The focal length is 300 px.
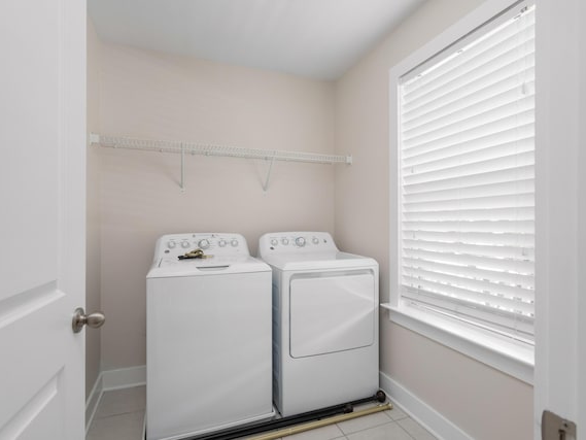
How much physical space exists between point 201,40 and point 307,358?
224 centimetres

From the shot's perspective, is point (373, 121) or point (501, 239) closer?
point (501, 239)

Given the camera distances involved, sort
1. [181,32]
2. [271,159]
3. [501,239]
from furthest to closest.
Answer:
[271,159] > [181,32] > [501,239]

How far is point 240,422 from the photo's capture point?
1727 mm

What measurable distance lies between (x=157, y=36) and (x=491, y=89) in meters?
2.07

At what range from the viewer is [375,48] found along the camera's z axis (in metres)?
2.20

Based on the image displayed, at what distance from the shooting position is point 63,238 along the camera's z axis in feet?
2.35

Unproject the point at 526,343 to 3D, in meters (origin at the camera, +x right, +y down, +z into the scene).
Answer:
(0.99, 0.52, 1.27)

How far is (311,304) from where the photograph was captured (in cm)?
186

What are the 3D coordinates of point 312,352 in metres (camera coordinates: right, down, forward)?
(0.12, 0.82, 1.86)

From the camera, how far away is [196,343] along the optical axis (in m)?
1.64

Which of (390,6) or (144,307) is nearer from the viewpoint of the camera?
(390,6)

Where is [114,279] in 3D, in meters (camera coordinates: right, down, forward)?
(-1.27, 0.43, 2.18)

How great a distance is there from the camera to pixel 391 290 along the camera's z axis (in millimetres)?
2002

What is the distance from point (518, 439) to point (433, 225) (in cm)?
102

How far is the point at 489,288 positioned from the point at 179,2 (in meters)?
2.24

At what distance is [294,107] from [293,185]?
0.69m

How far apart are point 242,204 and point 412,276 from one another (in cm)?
139

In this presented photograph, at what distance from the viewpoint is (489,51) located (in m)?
1.41

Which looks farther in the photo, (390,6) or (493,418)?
(390,6)

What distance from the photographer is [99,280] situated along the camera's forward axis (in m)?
2.11

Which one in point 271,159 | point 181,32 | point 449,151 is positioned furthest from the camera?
point 271,159

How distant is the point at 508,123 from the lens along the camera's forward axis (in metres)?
1.33
